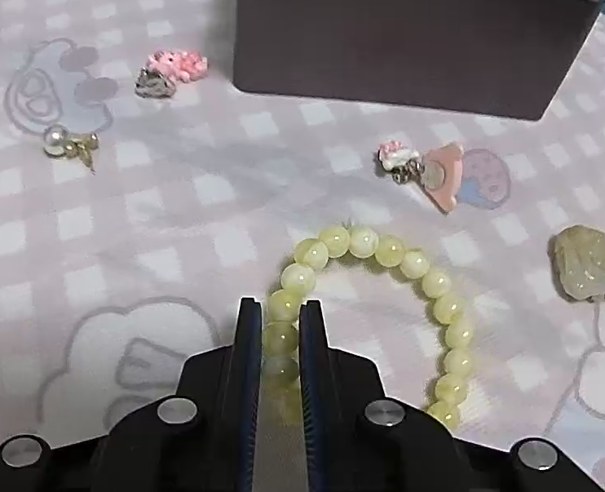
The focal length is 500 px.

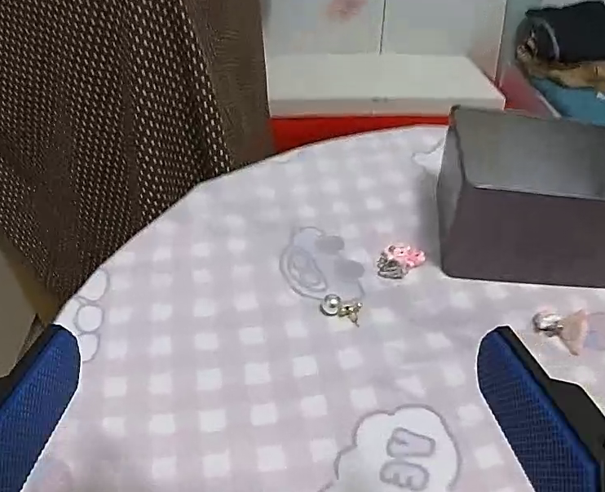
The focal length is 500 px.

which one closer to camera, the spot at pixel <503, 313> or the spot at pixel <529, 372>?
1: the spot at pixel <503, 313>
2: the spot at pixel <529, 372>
2
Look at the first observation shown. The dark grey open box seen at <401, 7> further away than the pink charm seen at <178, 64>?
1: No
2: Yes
1
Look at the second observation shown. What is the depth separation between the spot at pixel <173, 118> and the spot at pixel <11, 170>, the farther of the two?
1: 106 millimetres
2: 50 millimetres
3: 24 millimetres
1
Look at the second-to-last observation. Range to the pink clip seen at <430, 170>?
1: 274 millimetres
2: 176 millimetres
2
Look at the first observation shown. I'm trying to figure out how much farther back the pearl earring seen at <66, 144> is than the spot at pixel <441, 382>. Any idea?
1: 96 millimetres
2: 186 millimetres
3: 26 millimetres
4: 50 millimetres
3
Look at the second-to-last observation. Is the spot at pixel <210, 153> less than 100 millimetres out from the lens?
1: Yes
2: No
2
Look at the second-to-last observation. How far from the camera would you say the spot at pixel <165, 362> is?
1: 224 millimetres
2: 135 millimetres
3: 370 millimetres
2
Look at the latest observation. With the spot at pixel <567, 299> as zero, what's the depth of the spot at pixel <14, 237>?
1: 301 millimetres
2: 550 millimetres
2
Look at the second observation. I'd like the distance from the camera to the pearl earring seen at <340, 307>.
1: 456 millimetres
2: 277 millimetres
2
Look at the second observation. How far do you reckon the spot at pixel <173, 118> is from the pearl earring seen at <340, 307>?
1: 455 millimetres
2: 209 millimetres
1
